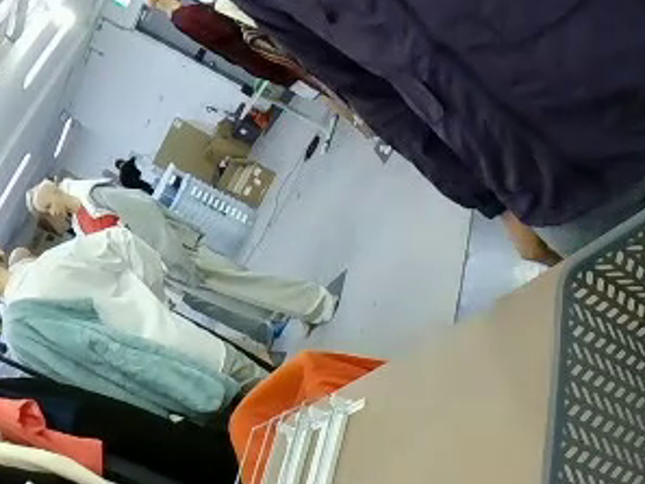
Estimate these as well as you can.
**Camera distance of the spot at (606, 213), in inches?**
about 32.5 in

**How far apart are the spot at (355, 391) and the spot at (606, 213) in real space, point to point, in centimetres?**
about 46.9 cm

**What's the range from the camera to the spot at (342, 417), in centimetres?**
about 111.6 cm

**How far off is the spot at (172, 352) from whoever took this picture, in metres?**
about 1.976 m

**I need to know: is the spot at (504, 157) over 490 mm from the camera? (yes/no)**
yes

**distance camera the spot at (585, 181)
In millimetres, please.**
about 765 mm

